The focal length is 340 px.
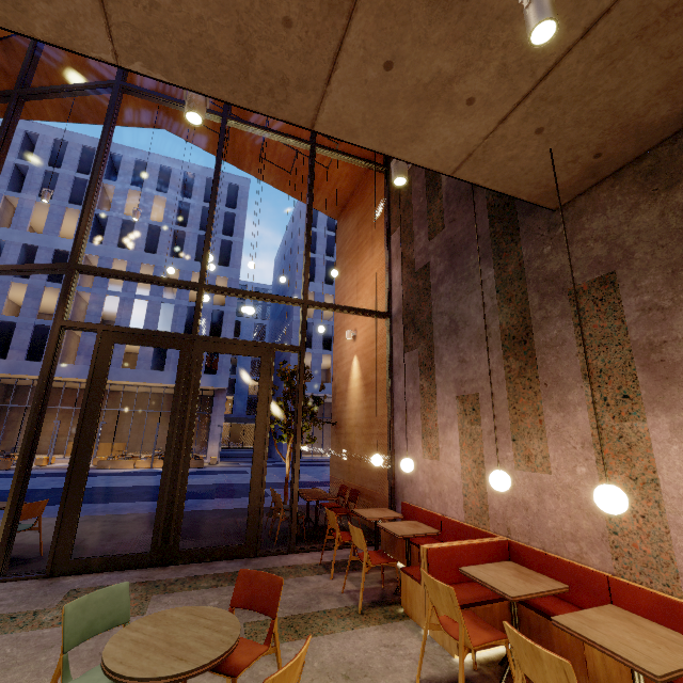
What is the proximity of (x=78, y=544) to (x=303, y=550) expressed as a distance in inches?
158

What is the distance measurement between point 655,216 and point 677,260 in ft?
1.60

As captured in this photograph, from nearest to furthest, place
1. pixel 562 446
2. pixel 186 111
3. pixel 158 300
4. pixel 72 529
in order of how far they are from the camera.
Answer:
pixel 186 111
pixel 562 446
pixel 72 529
pixel 158 300

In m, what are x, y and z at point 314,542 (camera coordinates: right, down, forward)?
(-0.51, 3.80, 6.46)

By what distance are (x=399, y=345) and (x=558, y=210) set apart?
12.5ft

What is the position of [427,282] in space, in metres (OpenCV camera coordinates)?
(1.63, -1.13, 6.49)

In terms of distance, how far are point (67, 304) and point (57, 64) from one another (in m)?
7.52

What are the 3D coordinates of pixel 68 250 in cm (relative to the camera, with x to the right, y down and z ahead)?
(-2165, -724, 2711)

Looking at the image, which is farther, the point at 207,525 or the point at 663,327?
the point at 207,525

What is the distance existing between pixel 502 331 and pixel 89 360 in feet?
98.6

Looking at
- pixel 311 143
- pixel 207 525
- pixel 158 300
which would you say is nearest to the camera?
pixel 207 525

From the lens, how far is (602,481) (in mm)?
3270

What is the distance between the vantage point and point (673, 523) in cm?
274

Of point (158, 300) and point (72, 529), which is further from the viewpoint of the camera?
point (158, 300)

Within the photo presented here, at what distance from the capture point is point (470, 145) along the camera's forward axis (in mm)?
3188

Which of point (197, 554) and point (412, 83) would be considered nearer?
point (412, 83)

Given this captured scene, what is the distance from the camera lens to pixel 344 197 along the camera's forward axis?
37.7ft

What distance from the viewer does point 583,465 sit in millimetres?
3451

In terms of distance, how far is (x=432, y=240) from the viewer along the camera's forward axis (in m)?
6.48

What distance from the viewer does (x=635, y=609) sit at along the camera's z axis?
2.84 metres

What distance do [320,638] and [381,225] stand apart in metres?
8.11

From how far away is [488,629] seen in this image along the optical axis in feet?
9.21

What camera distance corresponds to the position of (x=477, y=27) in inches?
89.3
